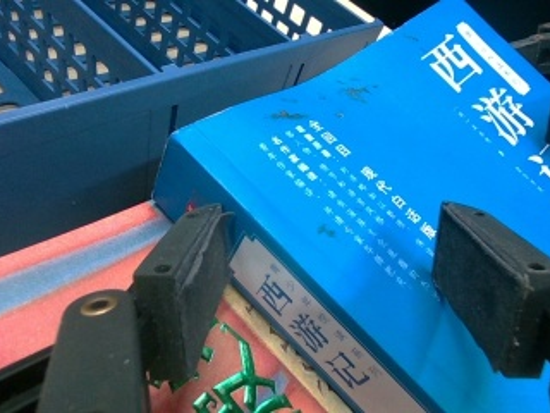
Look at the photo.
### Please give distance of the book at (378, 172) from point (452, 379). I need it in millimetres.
~65 millimetres

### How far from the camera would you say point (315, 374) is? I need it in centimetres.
Approximately 10.5 centimetres.

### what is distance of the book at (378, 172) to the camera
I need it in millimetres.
Depth: 122 millimetres.

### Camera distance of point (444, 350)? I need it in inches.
The depth is 3.3 inches.

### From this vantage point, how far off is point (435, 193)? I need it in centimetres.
It's 12.6 centimetres away.

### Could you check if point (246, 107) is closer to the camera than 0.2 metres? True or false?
True.

